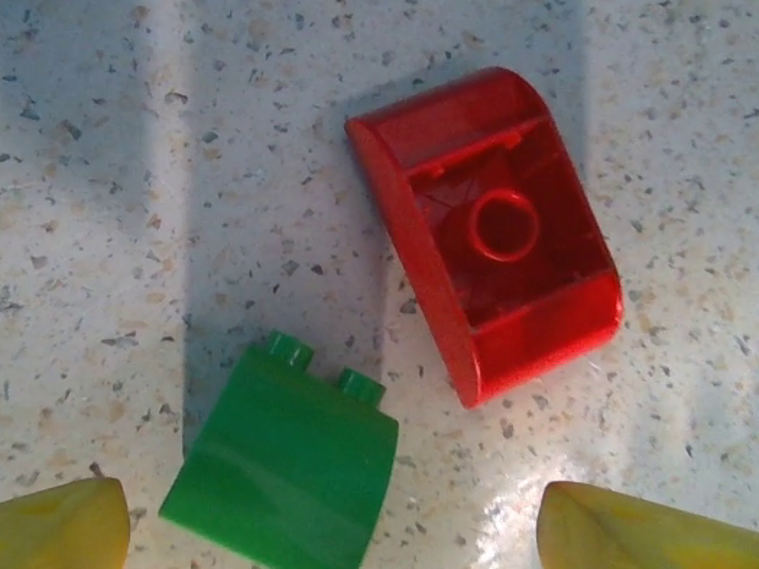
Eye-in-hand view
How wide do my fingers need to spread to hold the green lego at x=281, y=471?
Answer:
Around 3.1 cm.
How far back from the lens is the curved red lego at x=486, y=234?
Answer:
Around 10.2 cm.
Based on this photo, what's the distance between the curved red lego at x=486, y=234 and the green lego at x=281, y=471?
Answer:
Around 5.5 cm.
